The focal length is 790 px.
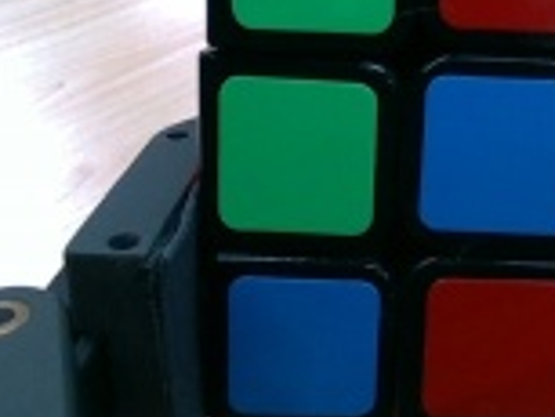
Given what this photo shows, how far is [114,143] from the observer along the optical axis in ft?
1.026

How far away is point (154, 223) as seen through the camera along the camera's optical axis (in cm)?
7.9

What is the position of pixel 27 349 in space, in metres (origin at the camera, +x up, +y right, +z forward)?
(-0.011, -0.020, 0.069)

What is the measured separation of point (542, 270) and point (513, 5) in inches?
1.06

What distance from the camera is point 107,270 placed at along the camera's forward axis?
0.074 meters

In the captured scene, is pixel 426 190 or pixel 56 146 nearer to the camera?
pixel 426 190

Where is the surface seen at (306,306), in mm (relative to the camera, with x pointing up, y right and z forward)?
(-10, 3, 83)

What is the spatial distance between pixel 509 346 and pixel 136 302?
0.038 meters

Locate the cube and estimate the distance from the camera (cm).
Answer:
(509, 146), 7.6 cm

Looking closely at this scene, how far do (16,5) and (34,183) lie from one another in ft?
0.508

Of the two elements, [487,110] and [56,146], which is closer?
[487,110]

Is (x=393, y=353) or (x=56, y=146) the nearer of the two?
(x=393, y=353)

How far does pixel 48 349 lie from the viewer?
0.069 metres

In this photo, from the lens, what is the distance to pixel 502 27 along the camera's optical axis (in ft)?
0.239

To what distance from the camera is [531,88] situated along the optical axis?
0.073 m

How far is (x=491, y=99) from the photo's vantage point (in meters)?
0.074

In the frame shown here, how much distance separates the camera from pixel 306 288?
0.083 m
